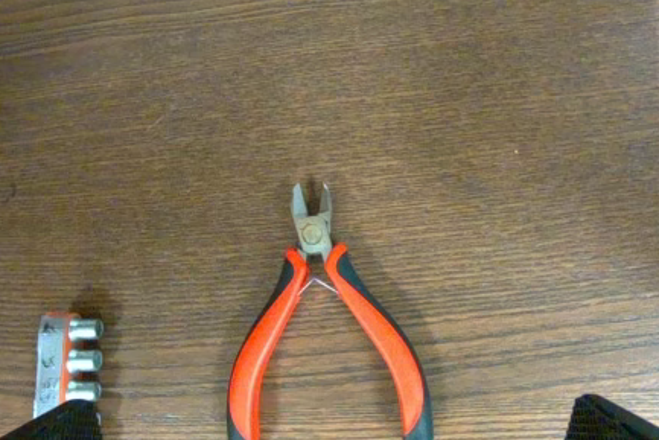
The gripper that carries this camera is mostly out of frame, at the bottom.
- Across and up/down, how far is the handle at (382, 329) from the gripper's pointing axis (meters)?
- You'd move 0.017 m to the right and 0.034 m down.
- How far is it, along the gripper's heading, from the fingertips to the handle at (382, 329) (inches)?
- 3.1 in or so.
